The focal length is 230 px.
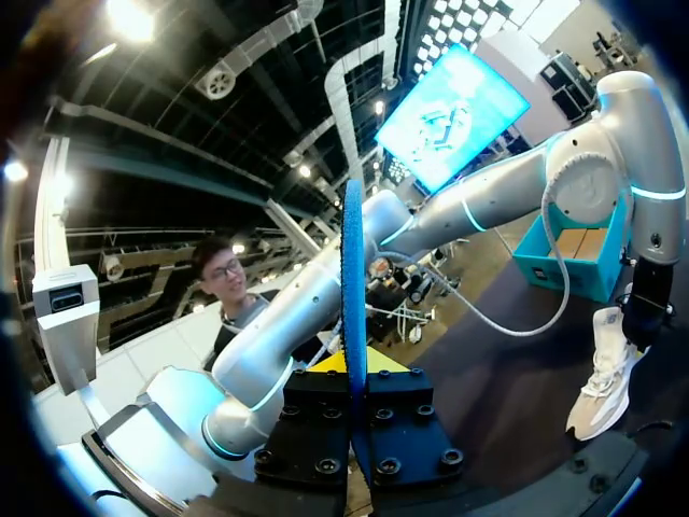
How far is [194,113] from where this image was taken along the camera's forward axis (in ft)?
8.116

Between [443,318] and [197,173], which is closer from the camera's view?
[443,318]

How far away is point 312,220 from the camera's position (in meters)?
7.135

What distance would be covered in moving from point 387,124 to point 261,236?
6.100 m

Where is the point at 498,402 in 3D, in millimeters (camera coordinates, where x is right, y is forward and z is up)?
(353, 417, -349)

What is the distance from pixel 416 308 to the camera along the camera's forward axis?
11.213ft

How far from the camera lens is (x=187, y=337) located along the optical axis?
7.863 ft

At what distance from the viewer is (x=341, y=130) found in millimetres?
5253

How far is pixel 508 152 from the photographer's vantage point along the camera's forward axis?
14.306 ft

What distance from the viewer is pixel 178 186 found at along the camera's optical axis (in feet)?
10.448

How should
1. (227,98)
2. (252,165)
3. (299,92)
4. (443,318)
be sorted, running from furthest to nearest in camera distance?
(252,165) > (299,92) > (227,98) > (443,318)

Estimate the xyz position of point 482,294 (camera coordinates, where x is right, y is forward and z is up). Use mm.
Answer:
(536, 882, -129)

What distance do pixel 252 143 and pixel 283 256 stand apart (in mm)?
3775

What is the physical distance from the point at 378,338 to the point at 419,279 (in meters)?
1.185

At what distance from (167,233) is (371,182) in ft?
19.923

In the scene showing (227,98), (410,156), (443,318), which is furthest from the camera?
(227,98)

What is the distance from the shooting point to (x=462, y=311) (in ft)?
7.616

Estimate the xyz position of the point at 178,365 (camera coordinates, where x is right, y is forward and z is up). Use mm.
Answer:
(-2229, 1908, -1236)

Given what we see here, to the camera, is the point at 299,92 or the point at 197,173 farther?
the point at 299,92

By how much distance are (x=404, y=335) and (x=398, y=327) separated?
19.1 centimetres

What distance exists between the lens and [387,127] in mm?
1462

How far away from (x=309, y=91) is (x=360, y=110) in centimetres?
197.5

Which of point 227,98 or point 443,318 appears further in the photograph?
point 227,98
